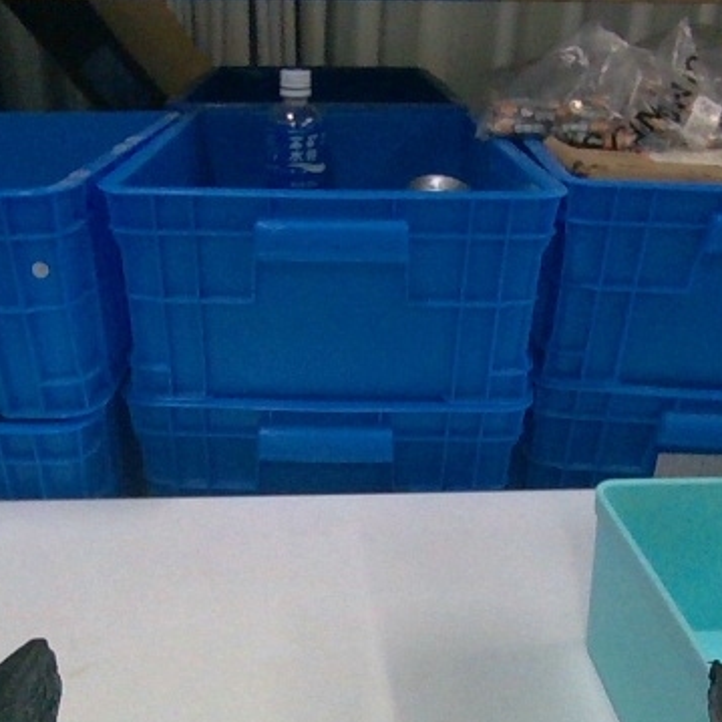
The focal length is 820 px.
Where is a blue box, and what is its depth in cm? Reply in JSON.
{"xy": [354, 290], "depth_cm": 57.2}
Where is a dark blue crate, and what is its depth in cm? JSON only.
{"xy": [712, 286], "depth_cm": 60.6}
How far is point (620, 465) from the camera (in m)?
0.687
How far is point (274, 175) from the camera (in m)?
0.849
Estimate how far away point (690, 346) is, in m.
0.633
